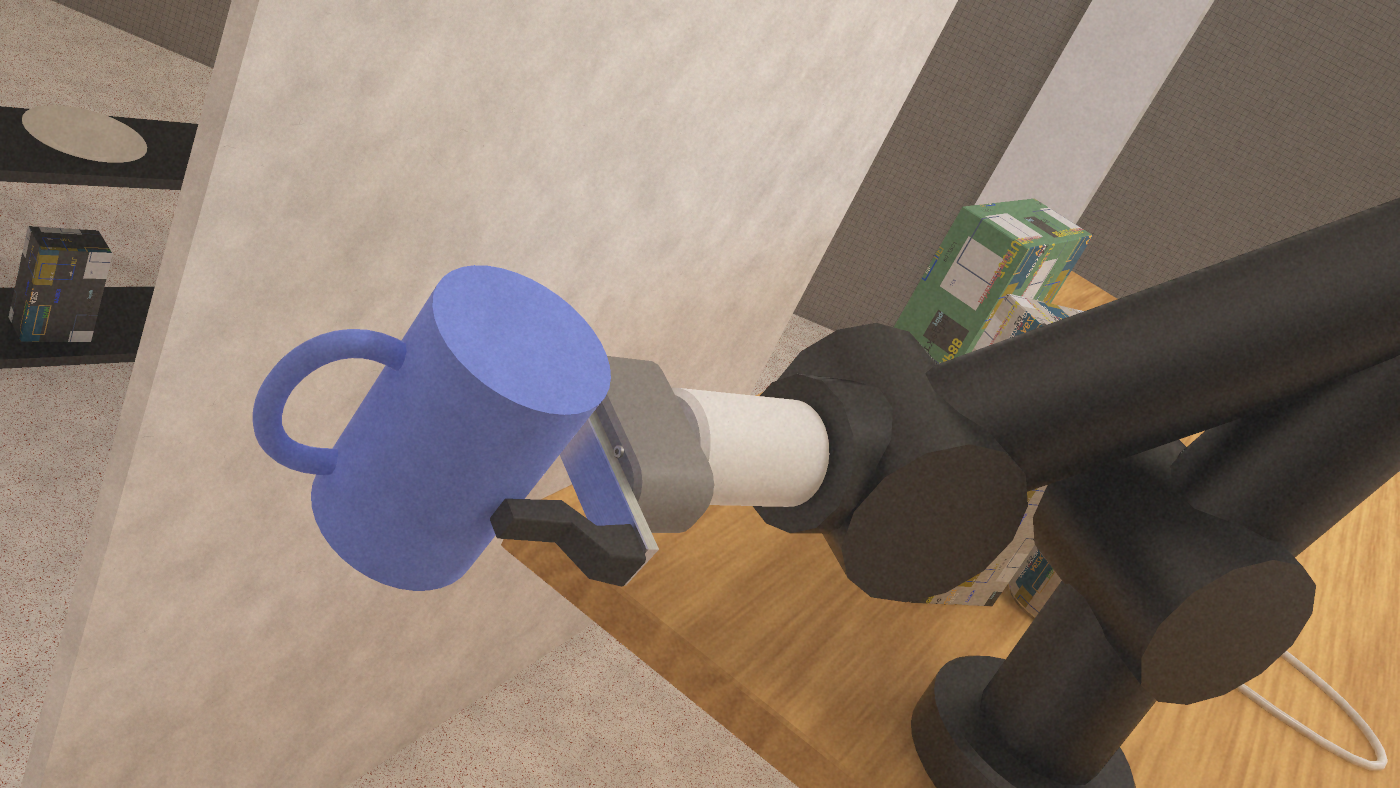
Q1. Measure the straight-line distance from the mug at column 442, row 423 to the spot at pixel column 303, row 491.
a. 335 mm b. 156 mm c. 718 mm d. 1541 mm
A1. c. 718 mm

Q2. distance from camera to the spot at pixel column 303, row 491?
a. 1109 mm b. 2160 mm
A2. a. 1109 mm

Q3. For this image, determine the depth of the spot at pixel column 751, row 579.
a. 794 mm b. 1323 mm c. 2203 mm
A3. a. 794 mm

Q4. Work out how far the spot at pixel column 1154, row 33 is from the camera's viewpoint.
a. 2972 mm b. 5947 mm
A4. a. 2972 mm

